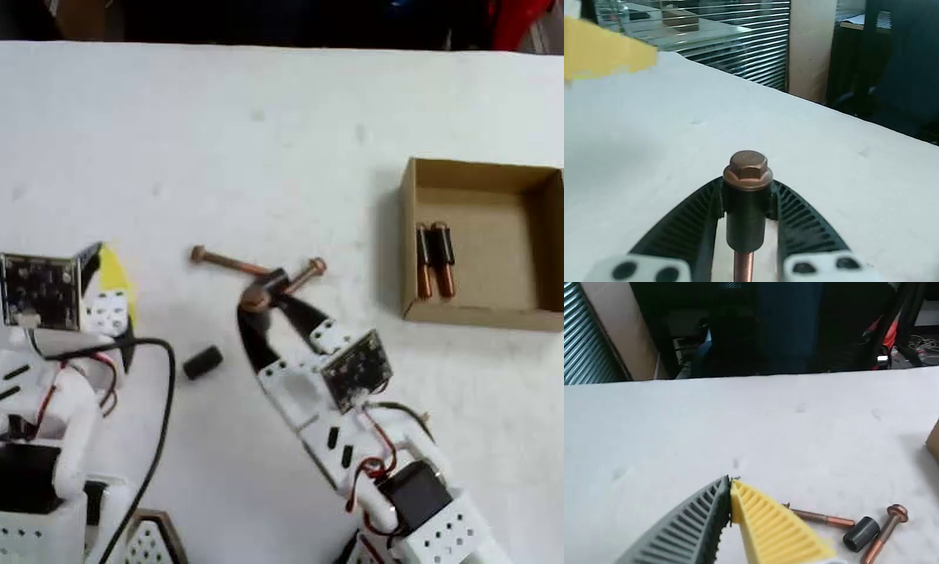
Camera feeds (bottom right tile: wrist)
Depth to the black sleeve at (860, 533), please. 0.250m
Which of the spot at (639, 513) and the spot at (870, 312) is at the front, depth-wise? the spot at (639, 513)
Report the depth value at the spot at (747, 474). 0.317m
